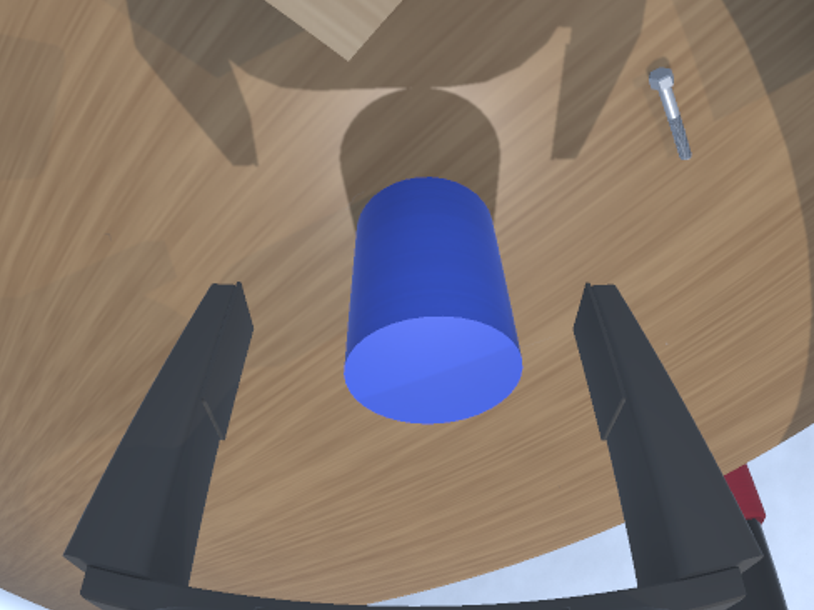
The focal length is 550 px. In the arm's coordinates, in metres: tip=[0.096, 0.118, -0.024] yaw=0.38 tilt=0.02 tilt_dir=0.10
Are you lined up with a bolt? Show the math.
Bolt: at (671, 109)
Spot straight below the gripper: (410, 200)
Gap right in the image ≈ 0.070 m
Gap up in the image ≈ 0.033 m
Image right, in the arm's axes = (cos(yaw), sin(yaw)) = (cos(0.38), sin(0.38)) = (0.929, 0.371)
Image up, in the arm's axes = (-sin(yaw), cos(yaw)) = (-0.371, 0.929)
Move = gap right * image right + gap up * image up = 0.070 * (0.929, 0.371) + 0.033 * (-0.371, 0.929) = (0.053, 0.057) m
New position = tip + move = (0.096, 0.118) + (0.053, 0.057) = (0.149, 0.175) m
Length of the move = sqrt(0.053^2 + 0.057^2) = 0.078 m
Lined up (within 0.02 m)? 0.078 >= 0.02, so no
